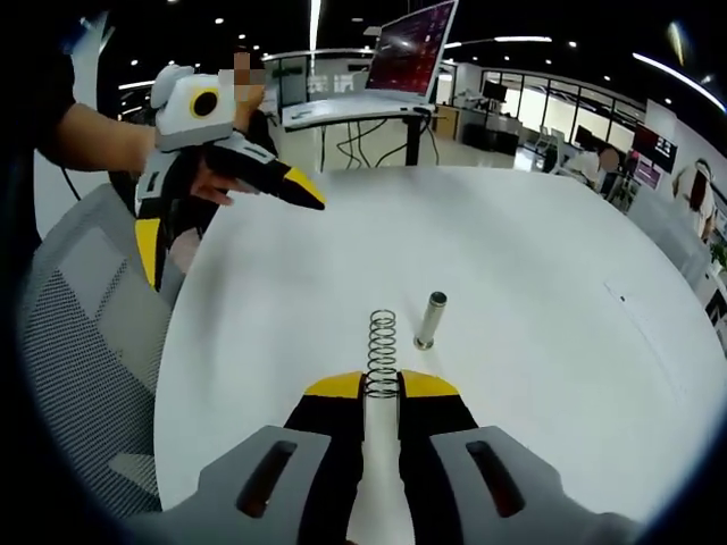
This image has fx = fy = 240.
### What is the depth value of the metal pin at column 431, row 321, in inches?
About 6.6 inches from the camera.

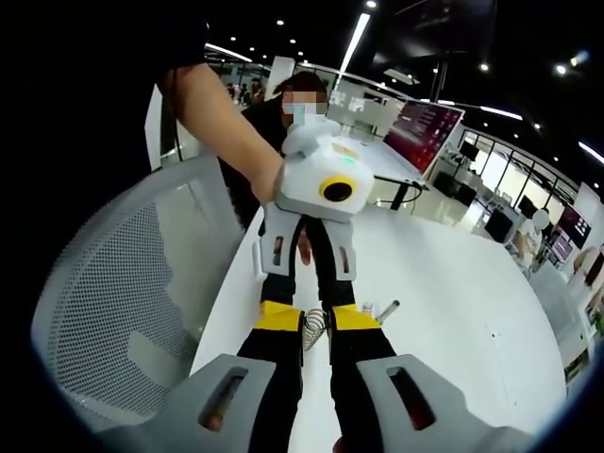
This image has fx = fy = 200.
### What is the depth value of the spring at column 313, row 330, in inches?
About 4.4 inches from the camera.

